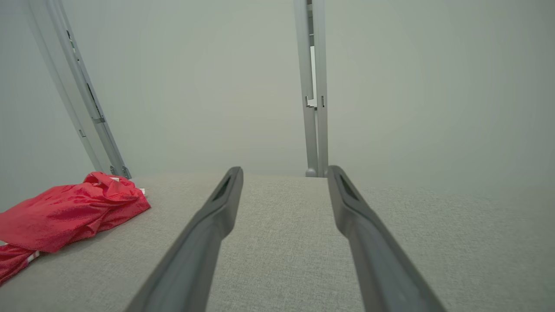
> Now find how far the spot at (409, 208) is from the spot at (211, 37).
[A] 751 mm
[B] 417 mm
[A] 751 mm
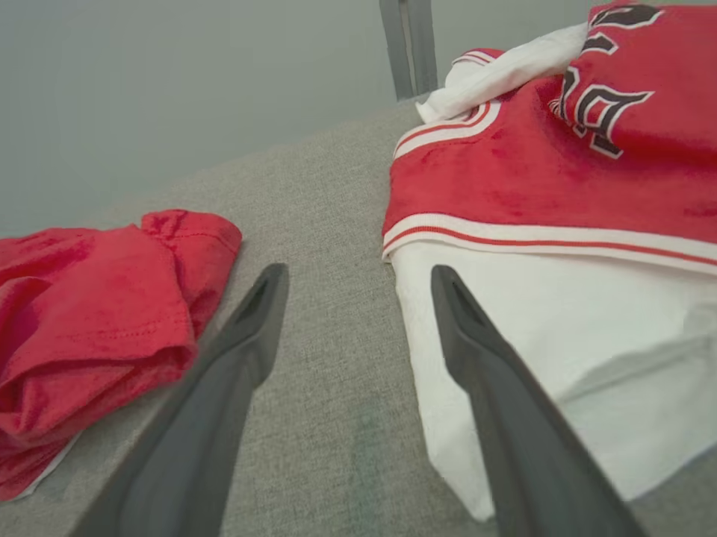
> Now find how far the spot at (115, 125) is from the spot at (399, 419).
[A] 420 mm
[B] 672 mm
[B] 672 mm
